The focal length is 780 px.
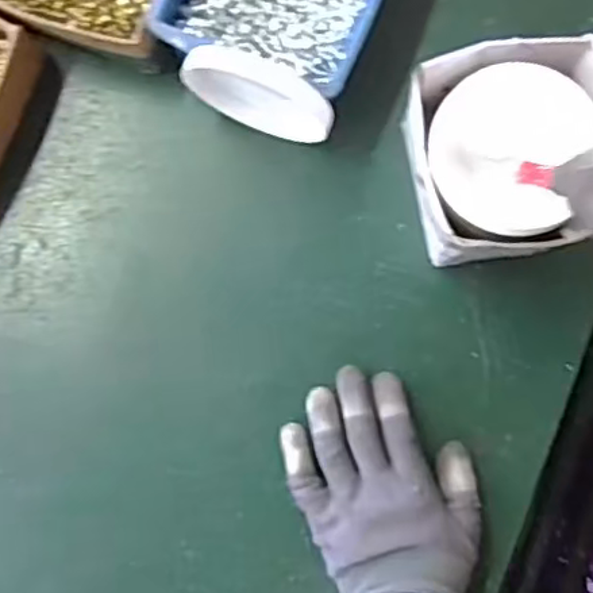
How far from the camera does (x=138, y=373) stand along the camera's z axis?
55.4 centimetres

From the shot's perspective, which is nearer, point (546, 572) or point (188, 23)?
point (188, 23)

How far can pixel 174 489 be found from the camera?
1.800ft

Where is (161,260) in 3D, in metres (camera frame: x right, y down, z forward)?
(-0.094, -0.026, 0.557)

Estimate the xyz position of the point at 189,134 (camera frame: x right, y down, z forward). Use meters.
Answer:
(-0.075, -0.116, 0.561)

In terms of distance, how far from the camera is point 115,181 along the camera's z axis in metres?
0.568

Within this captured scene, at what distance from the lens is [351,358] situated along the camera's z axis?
548mm

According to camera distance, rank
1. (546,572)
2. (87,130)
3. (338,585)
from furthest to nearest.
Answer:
(546,572) → (87,130) → (338,585)

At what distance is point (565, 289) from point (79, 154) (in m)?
0.360

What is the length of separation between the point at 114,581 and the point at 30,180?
28.7 centimetres

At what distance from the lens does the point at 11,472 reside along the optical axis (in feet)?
1.836

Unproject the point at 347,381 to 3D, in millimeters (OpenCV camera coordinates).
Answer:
(36, 58, 533)

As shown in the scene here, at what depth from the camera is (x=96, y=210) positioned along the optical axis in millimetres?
569

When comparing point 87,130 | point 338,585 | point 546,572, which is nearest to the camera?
point 338,585

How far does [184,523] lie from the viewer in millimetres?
546

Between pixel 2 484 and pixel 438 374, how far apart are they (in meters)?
0.312

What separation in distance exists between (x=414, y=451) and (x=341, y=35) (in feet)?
0.925

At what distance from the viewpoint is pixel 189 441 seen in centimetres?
55.0

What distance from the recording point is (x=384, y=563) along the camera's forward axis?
0.502 meters

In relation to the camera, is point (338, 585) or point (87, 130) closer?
point (338, 585)

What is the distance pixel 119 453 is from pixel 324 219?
21.6 cm

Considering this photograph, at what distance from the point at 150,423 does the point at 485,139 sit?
0.973ft
